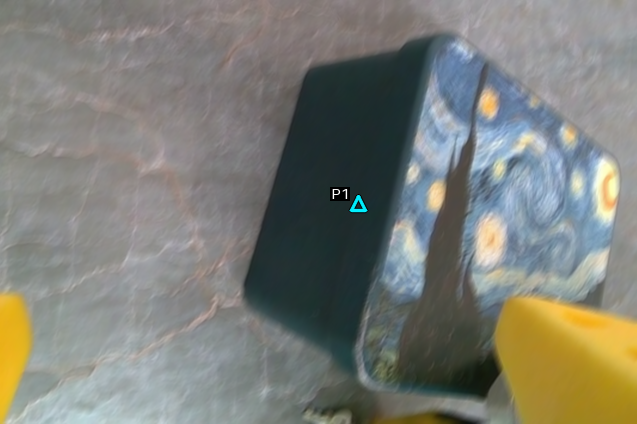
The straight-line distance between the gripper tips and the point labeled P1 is 3.4 in.
